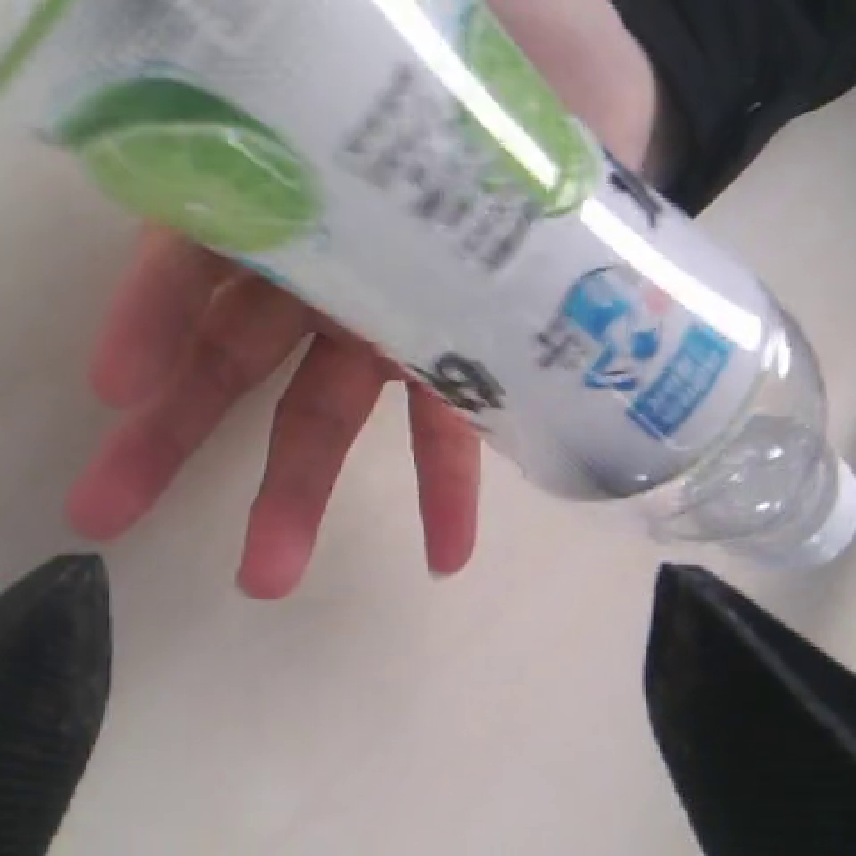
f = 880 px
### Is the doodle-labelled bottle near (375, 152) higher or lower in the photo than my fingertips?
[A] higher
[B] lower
[A] higher

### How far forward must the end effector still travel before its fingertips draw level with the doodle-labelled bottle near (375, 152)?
0.7 centimetres

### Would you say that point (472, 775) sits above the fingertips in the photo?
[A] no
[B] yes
[A] no

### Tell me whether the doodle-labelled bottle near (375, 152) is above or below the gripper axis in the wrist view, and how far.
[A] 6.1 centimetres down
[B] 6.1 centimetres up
[B] 6.1 centimetres up

